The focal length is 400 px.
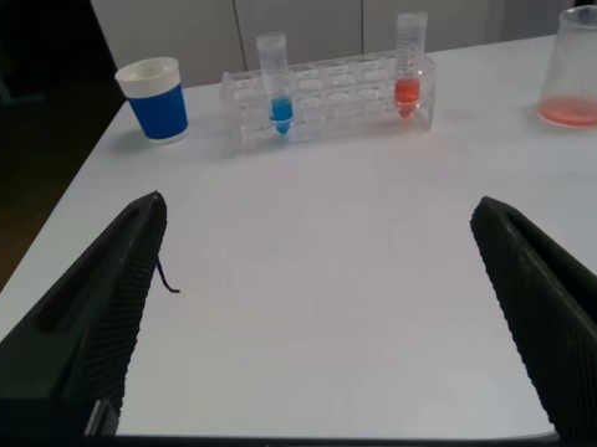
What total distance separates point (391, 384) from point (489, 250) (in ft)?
0.56

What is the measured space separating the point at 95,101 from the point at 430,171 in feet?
9.47

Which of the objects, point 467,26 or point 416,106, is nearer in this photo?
point 416,106

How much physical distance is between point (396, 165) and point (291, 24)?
3.315ft

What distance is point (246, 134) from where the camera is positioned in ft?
1.58

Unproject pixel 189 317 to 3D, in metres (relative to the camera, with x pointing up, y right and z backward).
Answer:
(-0.072, -0.084, -0.307)

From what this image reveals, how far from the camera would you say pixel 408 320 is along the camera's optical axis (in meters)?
0.28

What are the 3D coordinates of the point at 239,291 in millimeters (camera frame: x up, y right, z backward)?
(-54, -48, -321)

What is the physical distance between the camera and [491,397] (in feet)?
0.79

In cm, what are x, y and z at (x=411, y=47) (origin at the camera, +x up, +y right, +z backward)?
(18.5, 11.8, -42.4)

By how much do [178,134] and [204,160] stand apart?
7.6cm

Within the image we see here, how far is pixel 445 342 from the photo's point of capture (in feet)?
0.89

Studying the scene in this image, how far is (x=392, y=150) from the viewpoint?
44.8cm

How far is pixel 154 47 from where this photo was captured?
119.5cm

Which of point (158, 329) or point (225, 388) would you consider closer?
point (225, 388)

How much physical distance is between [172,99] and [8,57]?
10.097 feet

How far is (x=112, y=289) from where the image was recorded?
0.264 ft

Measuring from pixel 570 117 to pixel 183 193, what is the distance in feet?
1.39

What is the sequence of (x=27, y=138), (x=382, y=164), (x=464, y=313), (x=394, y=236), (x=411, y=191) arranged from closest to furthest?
(x=464, y=313)
(x=394, y=236)
(x=411, y=191)
(x=382, y=164)
(x=27, y=138)

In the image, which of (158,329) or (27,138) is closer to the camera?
(158,329)

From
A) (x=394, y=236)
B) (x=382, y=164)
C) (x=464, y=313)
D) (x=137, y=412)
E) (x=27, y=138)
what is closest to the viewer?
(x=137, y=412)

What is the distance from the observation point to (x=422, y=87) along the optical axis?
452 millimetres

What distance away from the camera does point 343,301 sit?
0.30 meters
